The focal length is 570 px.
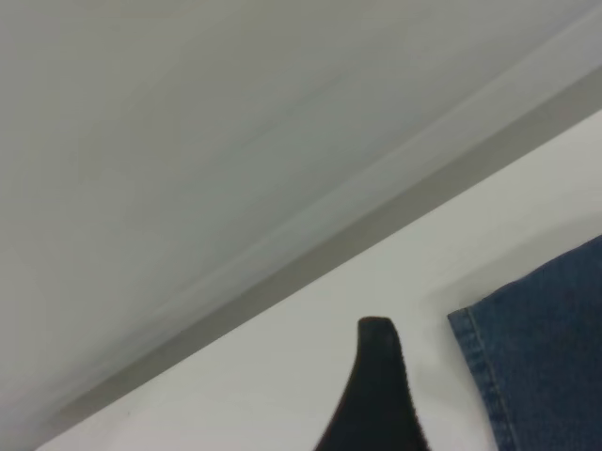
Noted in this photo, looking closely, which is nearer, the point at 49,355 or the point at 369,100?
the point at 369,100

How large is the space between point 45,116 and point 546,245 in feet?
1.260

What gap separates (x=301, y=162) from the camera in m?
0.482

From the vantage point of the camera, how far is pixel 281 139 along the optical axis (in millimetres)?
448

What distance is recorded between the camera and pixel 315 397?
1.701ft

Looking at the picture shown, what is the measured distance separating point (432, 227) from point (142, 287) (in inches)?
10.91

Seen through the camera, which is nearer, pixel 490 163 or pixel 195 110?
pixel 195 110

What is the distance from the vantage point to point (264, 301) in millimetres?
569

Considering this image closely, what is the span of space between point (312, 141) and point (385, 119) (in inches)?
2.56

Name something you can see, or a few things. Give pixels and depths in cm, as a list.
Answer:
- stitched leg hem (482, 370): 47.0 cm

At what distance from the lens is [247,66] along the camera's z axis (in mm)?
374

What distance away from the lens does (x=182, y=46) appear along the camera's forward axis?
0.343 m

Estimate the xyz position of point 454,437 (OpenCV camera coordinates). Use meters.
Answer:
(0.119, 0.166, 0.469)

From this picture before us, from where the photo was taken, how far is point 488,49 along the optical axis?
1.502 ft

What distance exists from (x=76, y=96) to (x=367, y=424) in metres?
0.318

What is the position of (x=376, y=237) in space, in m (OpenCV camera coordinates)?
(0.065, 0.004, 0.541)

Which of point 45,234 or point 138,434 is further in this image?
point 138,434

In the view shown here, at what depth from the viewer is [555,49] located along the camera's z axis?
0.481m
